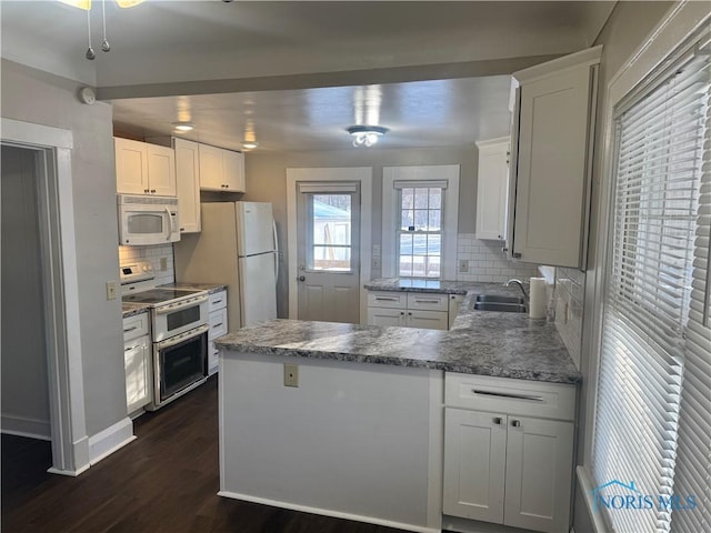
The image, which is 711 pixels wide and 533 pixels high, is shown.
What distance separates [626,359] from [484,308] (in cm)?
249

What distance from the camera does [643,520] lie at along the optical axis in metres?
1.14

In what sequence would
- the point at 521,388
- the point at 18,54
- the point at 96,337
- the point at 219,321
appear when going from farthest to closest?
the point at 219,321 → the point at 96,337 → the point at 18,54 → the point at 521,388

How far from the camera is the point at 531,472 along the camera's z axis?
2010mm

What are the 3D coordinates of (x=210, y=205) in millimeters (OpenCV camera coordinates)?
(-1409, -589, 4473)

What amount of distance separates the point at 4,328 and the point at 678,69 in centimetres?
391

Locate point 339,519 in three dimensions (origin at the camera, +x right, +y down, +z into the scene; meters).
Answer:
(-0.08, 1.25, 2.28)

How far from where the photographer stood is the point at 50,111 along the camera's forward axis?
8.11 ft

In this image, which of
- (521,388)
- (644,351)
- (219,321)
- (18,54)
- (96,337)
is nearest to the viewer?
(644,351)

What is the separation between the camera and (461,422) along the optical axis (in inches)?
81.6

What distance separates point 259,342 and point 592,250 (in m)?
1.55

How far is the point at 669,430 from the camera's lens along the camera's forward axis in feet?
3.29

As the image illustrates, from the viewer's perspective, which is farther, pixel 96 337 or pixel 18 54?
pixel 96 337

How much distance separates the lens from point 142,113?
3139 millimetres

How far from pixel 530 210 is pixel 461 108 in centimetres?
110

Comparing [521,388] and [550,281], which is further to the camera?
[550,281]

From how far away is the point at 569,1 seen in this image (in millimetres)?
1827

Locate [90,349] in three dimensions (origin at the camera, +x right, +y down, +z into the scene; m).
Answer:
(-1.61, 0.50, 2.80)

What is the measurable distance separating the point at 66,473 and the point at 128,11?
2.52 meters

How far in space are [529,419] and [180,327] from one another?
2.86 m

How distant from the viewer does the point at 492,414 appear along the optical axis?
2.03m

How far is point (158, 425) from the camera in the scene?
132 inches
